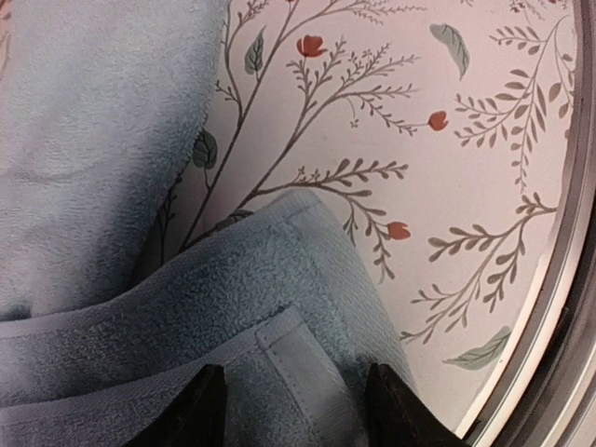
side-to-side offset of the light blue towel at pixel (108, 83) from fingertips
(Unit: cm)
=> 8.0 centimeters left
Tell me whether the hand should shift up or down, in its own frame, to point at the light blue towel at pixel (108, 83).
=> up
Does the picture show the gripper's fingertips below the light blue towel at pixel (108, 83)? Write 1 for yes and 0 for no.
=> 1
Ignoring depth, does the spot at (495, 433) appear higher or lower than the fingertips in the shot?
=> lower
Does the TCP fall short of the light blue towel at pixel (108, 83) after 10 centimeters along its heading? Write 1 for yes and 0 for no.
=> 0
